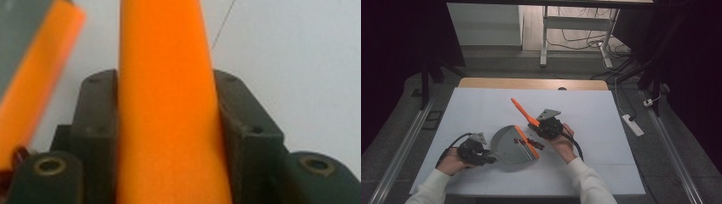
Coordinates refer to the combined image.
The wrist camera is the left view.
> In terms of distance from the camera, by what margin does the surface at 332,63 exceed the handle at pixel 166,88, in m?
0.129
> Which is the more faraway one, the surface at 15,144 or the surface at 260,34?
surface at 260,34
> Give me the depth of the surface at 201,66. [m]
0.096
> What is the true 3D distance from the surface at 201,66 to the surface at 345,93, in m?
0.138
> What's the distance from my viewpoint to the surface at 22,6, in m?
0.191
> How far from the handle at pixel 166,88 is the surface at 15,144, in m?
0.093
